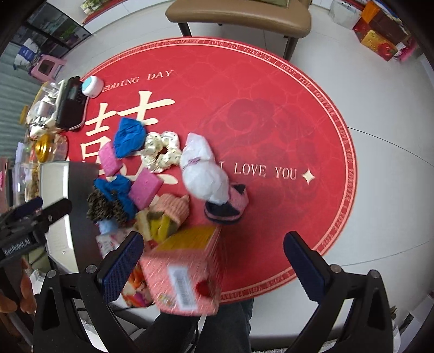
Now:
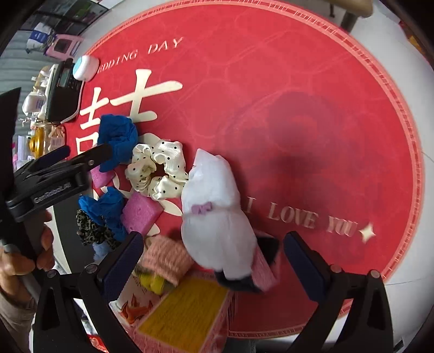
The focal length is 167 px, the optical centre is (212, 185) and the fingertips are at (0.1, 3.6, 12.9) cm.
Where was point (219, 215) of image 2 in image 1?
[204, 163]
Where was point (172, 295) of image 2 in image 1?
[175, 235]
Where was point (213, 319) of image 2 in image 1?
[208, 239]
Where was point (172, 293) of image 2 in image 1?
[174, 234]
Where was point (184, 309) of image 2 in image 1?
[186, 237]
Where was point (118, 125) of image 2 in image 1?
[132, 125]
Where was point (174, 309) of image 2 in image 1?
[178, 238]
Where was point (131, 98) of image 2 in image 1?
[137, 110]
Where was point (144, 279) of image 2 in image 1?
[154, 223]
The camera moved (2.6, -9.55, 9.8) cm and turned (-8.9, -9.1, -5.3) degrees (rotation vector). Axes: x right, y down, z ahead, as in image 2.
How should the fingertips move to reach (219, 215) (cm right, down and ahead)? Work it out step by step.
Same point in image 1: (204, 163)
Lens distortion: small
Corrected for the turn = (204, 163) rotated by (8.9, 9.1, 5.3) degrees = (234, 136)
Shift in y = 136 - 215 = -79 px
Pixels from centre = 136 - 185 = -49 px
Depth = (focal length * move down - pixels from centre * move ahead) / shift = (167 * (-9.55) - (-49) * 9.8) / (-79) = (-1594.85 - (-480.2)) / (-79) = -1114.65 / (-79) = 14.1 cm
Right of the camera = (x - centre x) * depth / focal length = (219 - 212) * 14.1 / 167 = 0.6 cm
Down from the camera = (y - centre y) * depth / focal length = (215 - 185) * 14.1 / 167 = 2.5 cm
From the fingertips = (right, down, depth) - fingertips = (0.6, 2.5, 14.1) - (0.1, 3.6, 12.9) = (0.5, -1.1, 1.2) cm
Between the fingers? maybe
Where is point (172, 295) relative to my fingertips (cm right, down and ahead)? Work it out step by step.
Same point in image 1: (175, 235)
Lens distortion: too large to triangulate
Depth ≈ 16.1 cm
Right of the camera ≈ -4.8 cm
Down from the camera ≈ 12.8 cm
From the fingertips = (right, down, depth) - fingertips = (-4.8, 12.8, 16.1) - (0.1, 3.6, 12.9) = (-4.9, 9.2, 3.2) cm
Between the fingers? no
